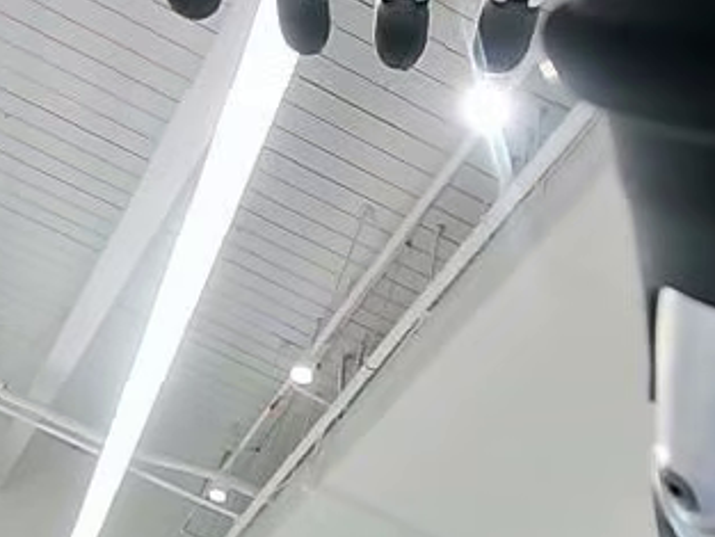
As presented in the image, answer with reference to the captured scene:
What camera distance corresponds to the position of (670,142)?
0.178 ft

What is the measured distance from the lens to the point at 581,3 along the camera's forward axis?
0.188ft

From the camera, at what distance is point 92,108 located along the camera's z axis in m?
2.250

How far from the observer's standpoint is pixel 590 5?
0.184ft

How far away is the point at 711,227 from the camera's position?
2.19 inches

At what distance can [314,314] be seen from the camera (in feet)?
8.719

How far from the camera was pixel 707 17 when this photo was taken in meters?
0.048

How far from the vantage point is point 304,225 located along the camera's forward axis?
238.5 cm

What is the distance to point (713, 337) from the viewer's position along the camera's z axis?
0.202 feet
